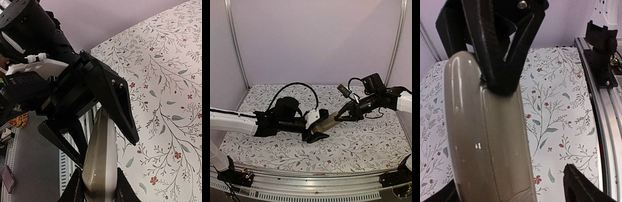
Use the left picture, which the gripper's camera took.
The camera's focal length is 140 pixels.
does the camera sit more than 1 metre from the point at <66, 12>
no
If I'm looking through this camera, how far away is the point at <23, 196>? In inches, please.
16.5 inches
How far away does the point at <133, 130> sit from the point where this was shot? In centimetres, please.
13.8 centimetres
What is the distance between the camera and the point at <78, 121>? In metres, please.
0.204 metres
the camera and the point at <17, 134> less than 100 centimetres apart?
yes
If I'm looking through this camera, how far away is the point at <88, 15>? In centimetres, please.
60.4 centimetres
